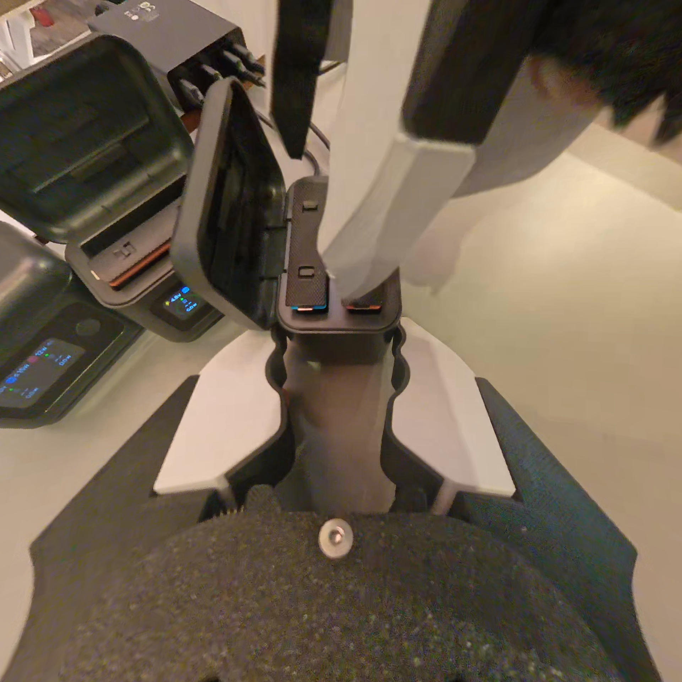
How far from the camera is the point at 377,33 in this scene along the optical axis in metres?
0.04

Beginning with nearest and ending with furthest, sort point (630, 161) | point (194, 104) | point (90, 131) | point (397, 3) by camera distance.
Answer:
point (397, 3) → point (90, 131) → point (630, 161) → point (194, 104)

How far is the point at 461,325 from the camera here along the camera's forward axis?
0.15 meters

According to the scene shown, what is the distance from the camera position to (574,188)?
18.1cm

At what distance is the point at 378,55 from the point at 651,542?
193 mm

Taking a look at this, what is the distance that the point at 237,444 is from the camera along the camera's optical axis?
69 millimetres

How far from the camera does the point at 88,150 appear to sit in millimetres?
119

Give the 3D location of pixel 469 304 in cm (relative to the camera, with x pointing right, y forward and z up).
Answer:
(7.1, 15.9, 2.0)

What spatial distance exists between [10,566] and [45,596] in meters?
0.14

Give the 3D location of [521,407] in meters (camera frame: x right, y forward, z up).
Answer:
(0.088, 0.140, -0.033)

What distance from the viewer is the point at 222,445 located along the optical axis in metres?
0.07

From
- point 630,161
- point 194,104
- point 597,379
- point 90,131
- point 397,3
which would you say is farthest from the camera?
point 194,104

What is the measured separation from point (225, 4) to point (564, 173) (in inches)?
13.09

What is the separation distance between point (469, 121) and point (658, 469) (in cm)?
17.6

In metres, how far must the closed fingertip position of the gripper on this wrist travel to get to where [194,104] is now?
0.20

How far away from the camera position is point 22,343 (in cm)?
11.3

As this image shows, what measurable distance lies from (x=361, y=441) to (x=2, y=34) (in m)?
0.32

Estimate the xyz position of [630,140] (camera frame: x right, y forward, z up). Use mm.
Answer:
(194, 191, 134)

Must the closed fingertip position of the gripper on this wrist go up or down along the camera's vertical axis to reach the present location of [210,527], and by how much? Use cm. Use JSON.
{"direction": "down", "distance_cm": 4.2}

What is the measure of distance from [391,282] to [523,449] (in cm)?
6.7

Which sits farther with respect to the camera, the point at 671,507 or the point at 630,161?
the point at 630,161

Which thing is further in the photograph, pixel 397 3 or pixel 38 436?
pixel 38 436

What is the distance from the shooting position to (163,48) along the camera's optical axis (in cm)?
20.1

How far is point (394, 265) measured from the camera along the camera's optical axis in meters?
0.07

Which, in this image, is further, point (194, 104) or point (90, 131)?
point (194, 104)

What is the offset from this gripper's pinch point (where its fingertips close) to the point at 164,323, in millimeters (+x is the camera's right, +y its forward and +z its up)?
(-80, -12, -1)

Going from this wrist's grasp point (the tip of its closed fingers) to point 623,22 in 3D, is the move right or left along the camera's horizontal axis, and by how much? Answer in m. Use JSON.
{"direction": "right", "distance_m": 0.035}
